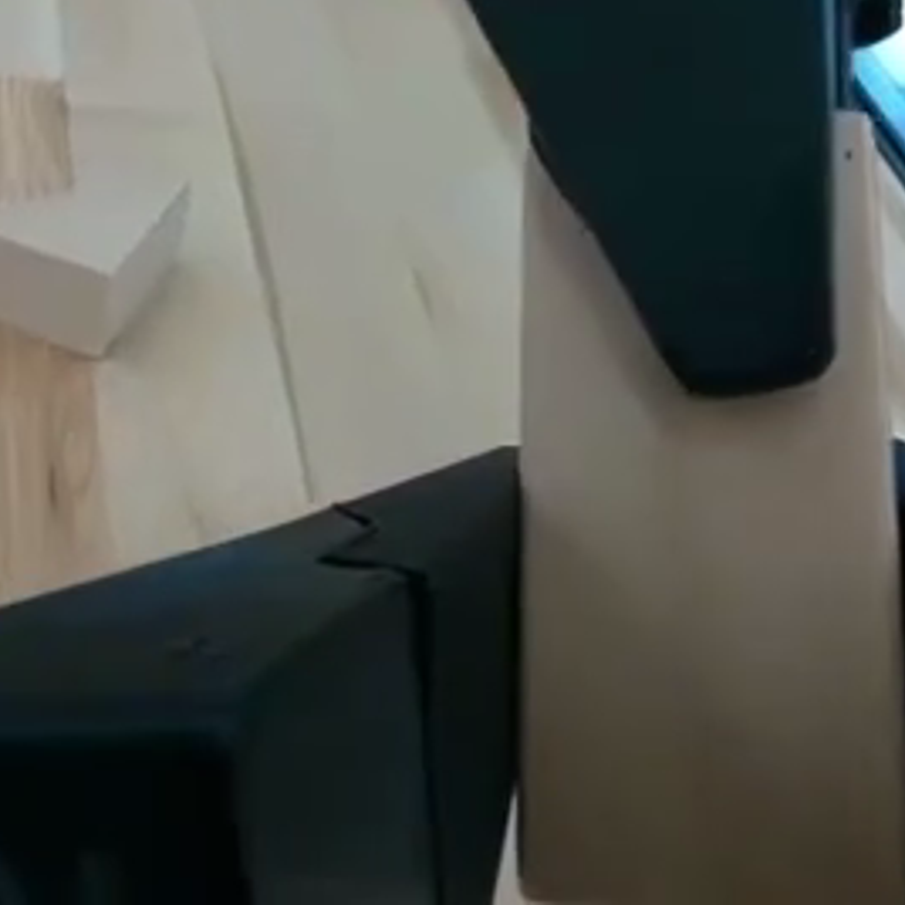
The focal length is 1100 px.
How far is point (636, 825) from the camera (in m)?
0.083
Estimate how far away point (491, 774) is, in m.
0.078
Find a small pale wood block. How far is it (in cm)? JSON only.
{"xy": [48, 265], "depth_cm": 24.0}
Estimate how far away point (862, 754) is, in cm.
8.2
